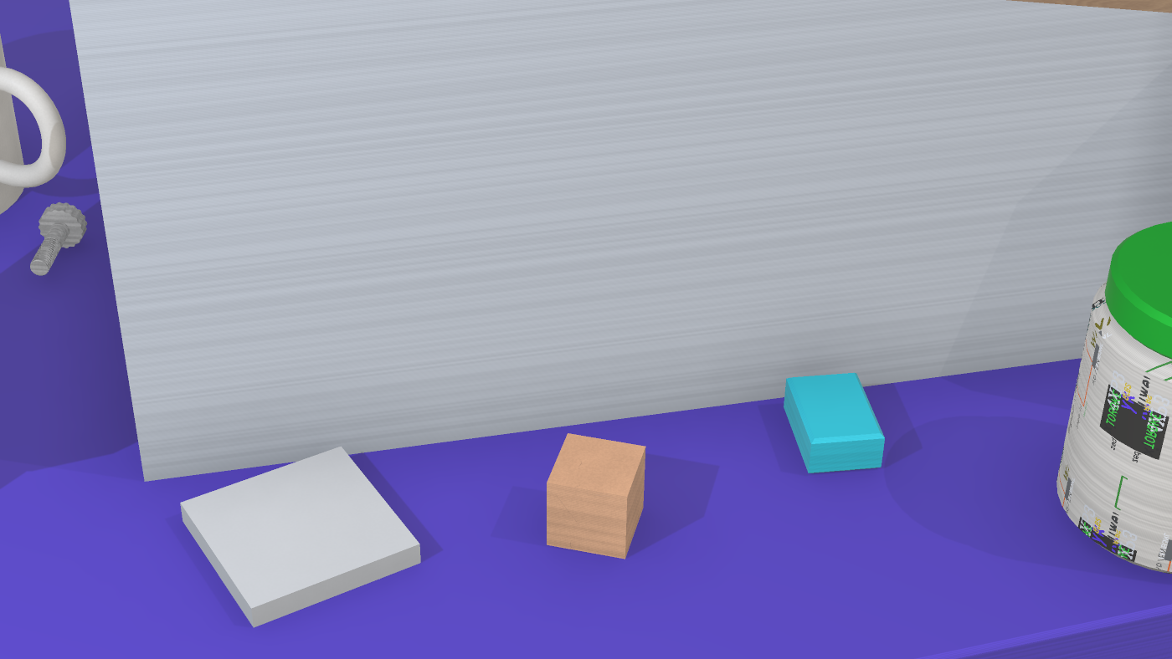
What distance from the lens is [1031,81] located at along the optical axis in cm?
67.8

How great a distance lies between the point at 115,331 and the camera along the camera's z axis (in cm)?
76.6

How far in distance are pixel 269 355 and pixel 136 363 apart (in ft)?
0.149

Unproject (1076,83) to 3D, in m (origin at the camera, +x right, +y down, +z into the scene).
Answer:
(0.176, -0.089, 0.682)

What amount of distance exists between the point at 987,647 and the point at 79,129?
1.657ft

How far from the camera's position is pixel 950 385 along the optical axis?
2.440 feet

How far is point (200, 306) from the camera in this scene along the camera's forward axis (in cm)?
65.2

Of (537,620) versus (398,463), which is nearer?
(537,620)

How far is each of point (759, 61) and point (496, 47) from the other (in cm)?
9.2

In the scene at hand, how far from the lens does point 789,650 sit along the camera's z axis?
62.3 centimetres

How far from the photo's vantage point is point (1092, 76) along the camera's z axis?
0.682 metres

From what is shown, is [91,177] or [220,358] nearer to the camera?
[220,358]

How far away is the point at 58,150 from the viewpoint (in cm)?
80.6

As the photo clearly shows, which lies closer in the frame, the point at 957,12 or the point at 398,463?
the point at 957,12

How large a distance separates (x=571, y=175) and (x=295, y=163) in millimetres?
95

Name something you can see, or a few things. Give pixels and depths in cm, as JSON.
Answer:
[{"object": "bolt", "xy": [57, 234], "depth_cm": 80.1}, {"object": "cube", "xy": [595, 495], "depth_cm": 64.5}]

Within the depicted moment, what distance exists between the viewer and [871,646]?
625mm

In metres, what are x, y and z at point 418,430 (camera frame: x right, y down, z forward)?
(-0.062, 0.037, 0.704)
